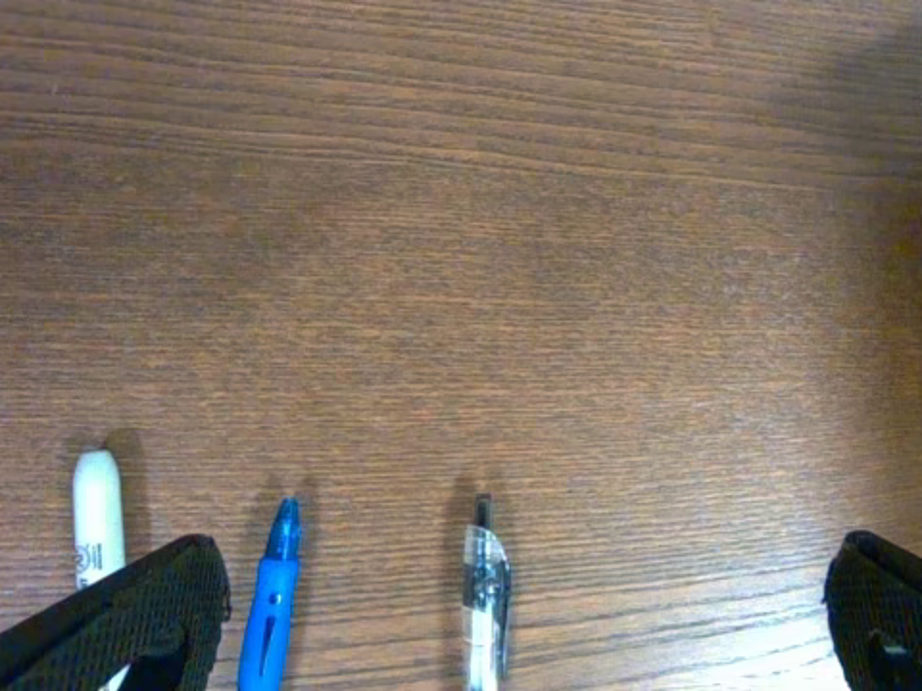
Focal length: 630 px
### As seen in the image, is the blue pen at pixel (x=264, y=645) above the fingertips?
no

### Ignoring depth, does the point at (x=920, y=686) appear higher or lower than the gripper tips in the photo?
lower

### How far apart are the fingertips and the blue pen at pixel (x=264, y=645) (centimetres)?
11.7

